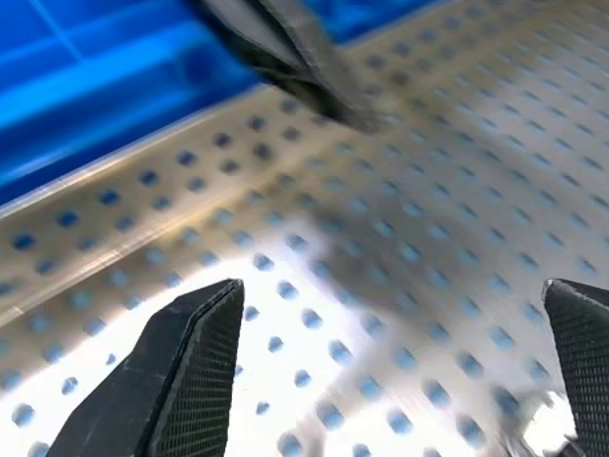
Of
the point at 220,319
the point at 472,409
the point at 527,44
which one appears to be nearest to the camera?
the point at 220,319

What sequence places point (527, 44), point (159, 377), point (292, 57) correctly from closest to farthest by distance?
1. point (159, 377)
2. point (292, 57)
3. point (527, 44)

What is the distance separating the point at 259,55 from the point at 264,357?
9.4 centimetres

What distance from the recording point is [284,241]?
20.0 cm

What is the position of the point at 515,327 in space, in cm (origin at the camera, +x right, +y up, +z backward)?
(7.1, -3.4, -17.5)

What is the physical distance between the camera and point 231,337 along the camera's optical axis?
0.309 ft

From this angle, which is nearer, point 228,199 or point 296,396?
point 296,396

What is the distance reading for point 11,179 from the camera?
16.7 cm

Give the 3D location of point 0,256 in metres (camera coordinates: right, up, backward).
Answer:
(-0.098, -0.009, -0.174)

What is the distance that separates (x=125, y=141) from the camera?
18.6 centimetres

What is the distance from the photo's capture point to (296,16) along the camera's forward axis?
128mm

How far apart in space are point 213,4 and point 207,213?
8.8 cm

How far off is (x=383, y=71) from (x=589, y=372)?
17.5 cm

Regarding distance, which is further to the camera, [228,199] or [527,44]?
[527,44]

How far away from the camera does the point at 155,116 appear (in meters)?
0.187

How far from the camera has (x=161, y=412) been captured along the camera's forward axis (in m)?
0.063

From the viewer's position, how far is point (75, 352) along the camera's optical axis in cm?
17.6

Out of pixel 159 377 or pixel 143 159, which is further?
pixel 143 159

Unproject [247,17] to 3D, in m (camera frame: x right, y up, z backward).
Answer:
(-0.015, 0.054, -0.136)

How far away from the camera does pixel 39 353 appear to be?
0.178 meters

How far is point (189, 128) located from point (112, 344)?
0.078 metres

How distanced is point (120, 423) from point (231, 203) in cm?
15.4

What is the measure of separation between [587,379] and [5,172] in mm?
165
